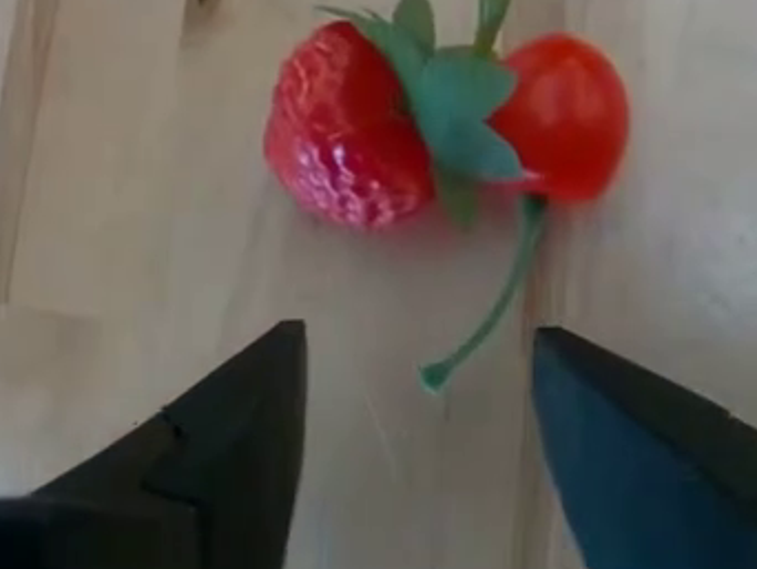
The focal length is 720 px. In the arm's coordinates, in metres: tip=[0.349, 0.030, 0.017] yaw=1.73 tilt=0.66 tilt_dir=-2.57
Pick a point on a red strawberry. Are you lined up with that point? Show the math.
Red strawberry: at (346, 156)
Where the gripper would land if lowered vertically: (435, 357)
Gap right in the image ≈ -0.007 m
Gap up in the image ≈ 0.026 m
Image right, in the arm's axes = (cos(yaw), sin(yaw)) = (cos(1.73), sin(1.73)) = (-0.159, 0.987)
Image up, in the arm's axes = (-sin(yaw), cos(yaw)) = (-0.987, -0.159)
Move = gap right × image right + gap up × image up = -0.007 × (-0.159, 0.987) + 0.026 × (-0.987, -0.159) = (-0.025, -0.011) m
Target = tip + move = (0.349, 0.030) + (-0.025, -0.011) = (0.324, 0.019) m
Distance to move = √((-0.025)² + (-0.011)²) = 0.027 m
Lined up (within 0.02 m)? 0.027 ≥ 0.02, so no
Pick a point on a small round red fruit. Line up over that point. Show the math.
Small round red fruit: at (558, 116)
Where the gripper would land if lowered vertically: (435, 357)
Gap right in the image ≈ 0.022 m
Gap up in the image ≈ 0.031 m
Image right, in the arm's axes = (cos(yaw), sin(yaw)) = (cos(1.73), sin(1.73)) = (-0.159, 0.987)
Image up, in the arm's axes = (-sin(yaw), cos(yaw)) = (-0.987, -0.159)
Move = gap right × image right + gap up × image up = 0.022 × (-0.159, 0.987) + 0.031 × (-0.987, -0.159) = (-0.034, 0.017) m
Target = tip + move = (0.349, 0.030) + (-0.034, 0.017) = (0.315, 0.047) m
Distance to move = √((-0.034)² + 0.017²) = 0.038 m
Lined up to begin with (within 0.02 m)? 0.038 ≥ 0.02, so no
